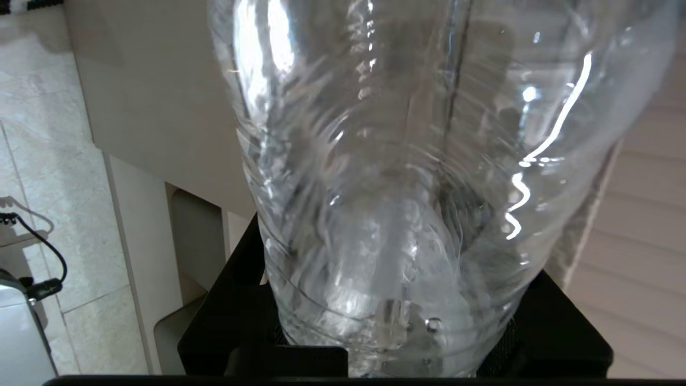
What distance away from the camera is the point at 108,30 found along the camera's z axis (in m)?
0.49

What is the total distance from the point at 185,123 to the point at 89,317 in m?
0.67

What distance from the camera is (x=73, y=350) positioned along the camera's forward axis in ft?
2.70

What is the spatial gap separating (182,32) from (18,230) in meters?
0.59

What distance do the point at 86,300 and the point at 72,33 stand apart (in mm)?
582

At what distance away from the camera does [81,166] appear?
2.363 ft

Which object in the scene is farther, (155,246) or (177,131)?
(155,246)

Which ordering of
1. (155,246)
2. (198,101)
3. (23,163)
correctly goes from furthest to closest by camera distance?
(155,246), (23,163), (198,101)

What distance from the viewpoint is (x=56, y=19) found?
62.1cm

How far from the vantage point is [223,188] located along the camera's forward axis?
459 mm

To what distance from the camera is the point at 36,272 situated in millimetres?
718

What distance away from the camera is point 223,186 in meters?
0.46

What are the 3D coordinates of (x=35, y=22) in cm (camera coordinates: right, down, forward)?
(-53.8, -30.5, 60.8)

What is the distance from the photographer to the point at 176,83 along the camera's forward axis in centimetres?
43.5

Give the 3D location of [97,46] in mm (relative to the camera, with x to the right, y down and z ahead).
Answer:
(-381, -233, 537)

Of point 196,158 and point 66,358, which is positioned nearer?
point 196,158

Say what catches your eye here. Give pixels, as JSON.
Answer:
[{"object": "bottle", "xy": [408, 176]}]

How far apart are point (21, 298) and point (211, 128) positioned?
1.282ft
